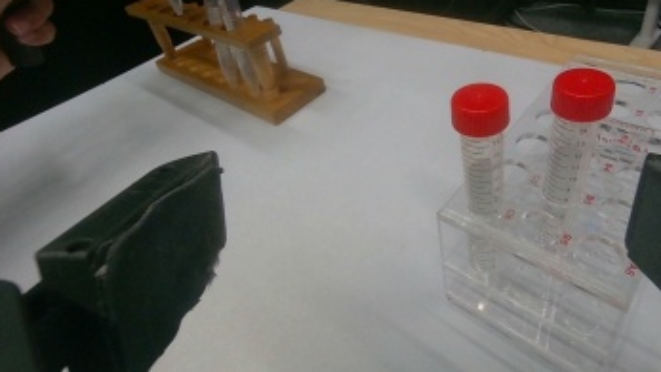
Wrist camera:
> Looking from the camera, where would a wedge on the red-capped test tube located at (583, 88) stop it from drifting sideways into the red cap located at (479, 102), left or right?
Left.
> If a laser pointer's dot moved from the red-capped test tube to the red cap located at (479, 102) on a screen displaying this picture, would it travel left or right?
Left.
